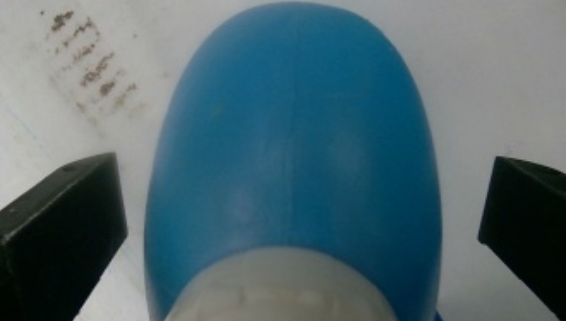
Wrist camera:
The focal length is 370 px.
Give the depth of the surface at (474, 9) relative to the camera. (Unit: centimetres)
Somewhere near 19.7 cm.
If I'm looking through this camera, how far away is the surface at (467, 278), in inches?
Approximately 9.2 in.
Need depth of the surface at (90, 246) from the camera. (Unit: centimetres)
It's roughly 7.7 cm from the lens.
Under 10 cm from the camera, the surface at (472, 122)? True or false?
False
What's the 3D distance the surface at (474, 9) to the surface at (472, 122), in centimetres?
That's roughly 6.0 cm.
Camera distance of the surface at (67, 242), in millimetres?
Approximately 70 mm.
